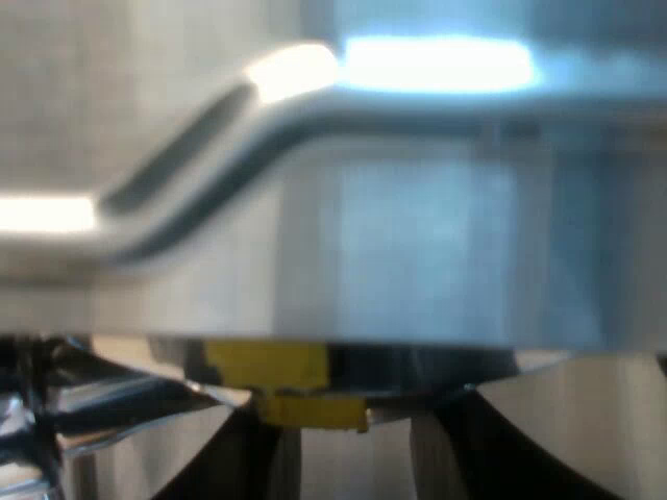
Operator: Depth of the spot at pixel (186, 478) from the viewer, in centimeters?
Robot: About 7.5cm from the camera.
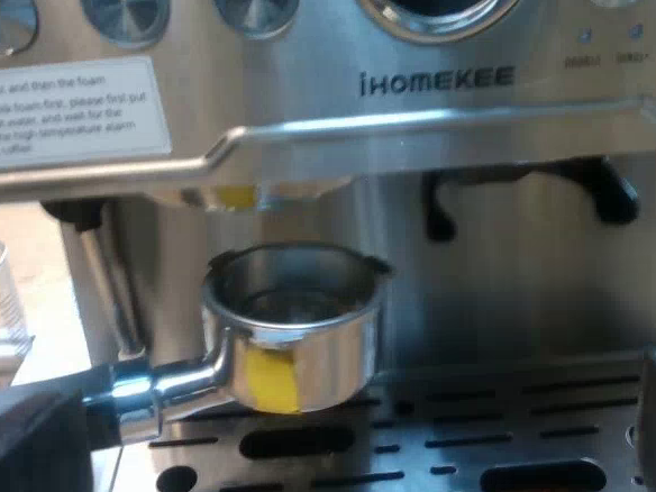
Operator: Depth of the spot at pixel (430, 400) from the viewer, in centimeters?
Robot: About 34.8cm from the camera.
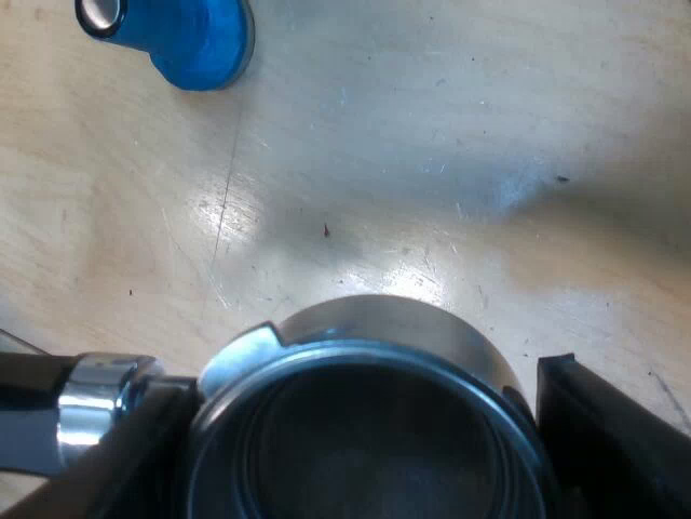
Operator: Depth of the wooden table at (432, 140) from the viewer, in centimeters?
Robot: About 27.1cm from the camera.
